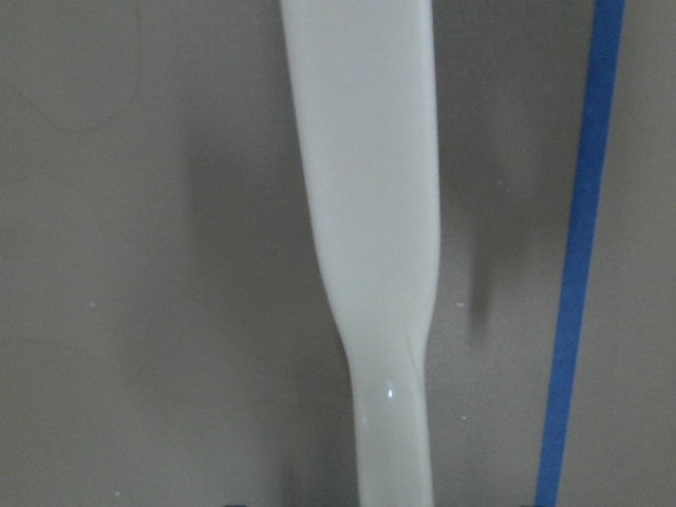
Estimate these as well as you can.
Looking through the camera, the spot at pixel (377, 324) is about 14.8 cm away.
Measured point to point, the spot at pixel (148, 358) and the spot at pixel (622, 329) are 20.5 cm apart.
The photo places the spot at pixel (649, 175) at a depth of 18.4 cm.
The spot at pixel (167, 126) and the spot at pixel (377, 324) are 11.5 cm apart.
The distance between the lens and the spot at pixel (148, 358) is 22.1 cm.
The spot at pixel (232, 377) is at a depth of 22.1 cm.
The estimated depth of the spot at pixel (167, 126) from the camera is 19.1 cm.
The photo places the spot at pixel (561, 411) at a depth of 21.4 cm.
